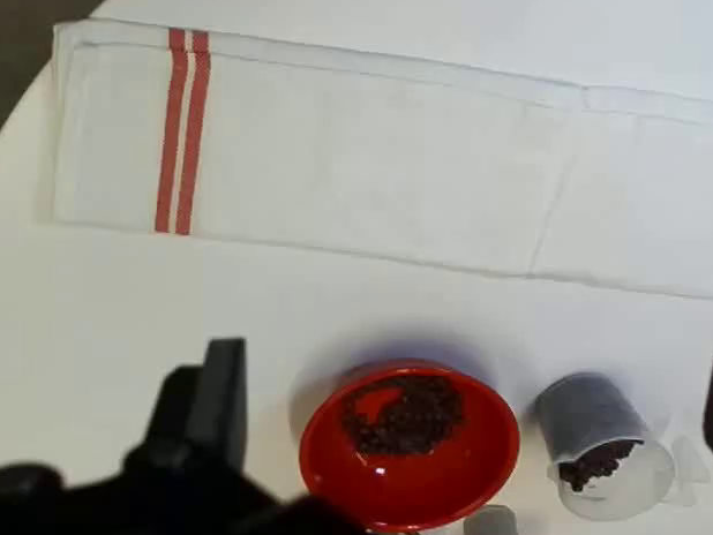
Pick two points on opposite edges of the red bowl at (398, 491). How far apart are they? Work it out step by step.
Actual size ≈ 15.4 cm
Edge pixels: (330, 396), (489, 496)
Size in the image = √((489 − 330)² + (496 − 396)²) = 188 px
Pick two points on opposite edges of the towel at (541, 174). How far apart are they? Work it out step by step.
Actual size ≈ 14.3 cm
Edge pixels: (529, 277), (553, 81)
Size in the image = √((553 − 529)² + (277 − 81)²) = 197 px
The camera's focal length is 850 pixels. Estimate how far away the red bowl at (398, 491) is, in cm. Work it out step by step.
Distance from the camera = focal length × actual size ÷ size in the image = 850 × 15.4 ÷ 188 = 69.6 cm
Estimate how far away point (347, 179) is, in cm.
57.2
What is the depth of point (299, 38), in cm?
52.7
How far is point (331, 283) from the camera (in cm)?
61.5
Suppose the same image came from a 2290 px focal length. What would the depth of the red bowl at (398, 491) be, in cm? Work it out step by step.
Distance from the camera = focal length × actual size ÷ size in the image = 2290 × 15.4 ÷ 188 = 187.6 cm
